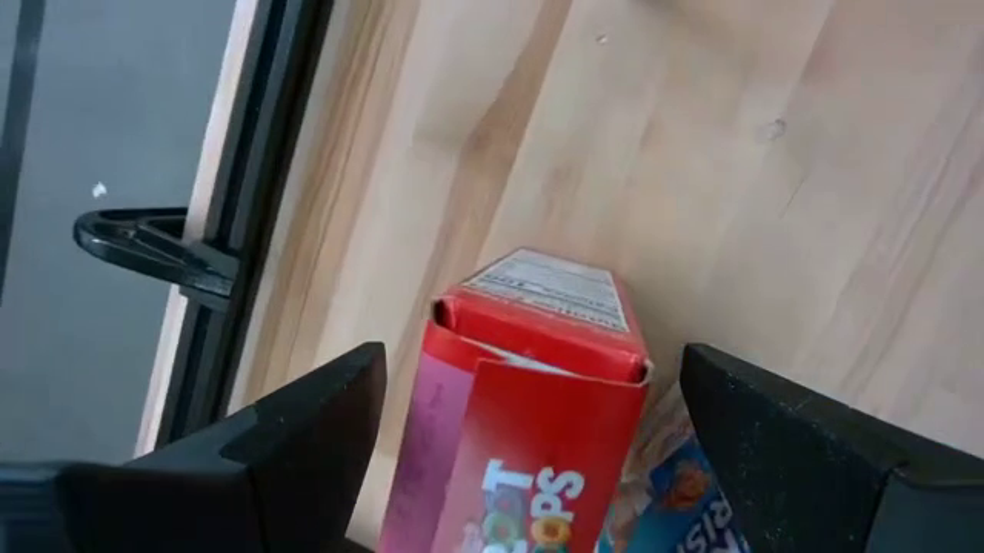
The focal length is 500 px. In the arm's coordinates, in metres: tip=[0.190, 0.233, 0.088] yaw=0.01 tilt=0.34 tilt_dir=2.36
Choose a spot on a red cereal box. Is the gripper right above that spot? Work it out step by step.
Red cereal box: pixel (531, 415)
Spot straight below the gripper: (541, 366)
Offset right in the image: about 0.002 m
Offset up in the image: about -0.002 m
Image right, in the arm's axes = (cos(yaw), sin(yaw)) = (cos(0.01), sin(0.01)) = (1.000, 0.010)
Image up, in the arm's axes = (-sin(yaw), cos(yaw)) = (-0.010, 1.000)
Move = offset right * image right + offset up * image up = 0.002 * (1.000, 0.010) + (-0.002) * (-0.010, 1.000) = (0.002, -0.002) m
Goal = tip + move = (0.190, 0.233) + (0.002, -0.002) = (0.192, 0.231) m
Length of the move = sqrt(0.002^2 + (-0.002)^2) = 0.003 m
Lined up (within 0.02 m)? 0.003 < 0.02, so yes
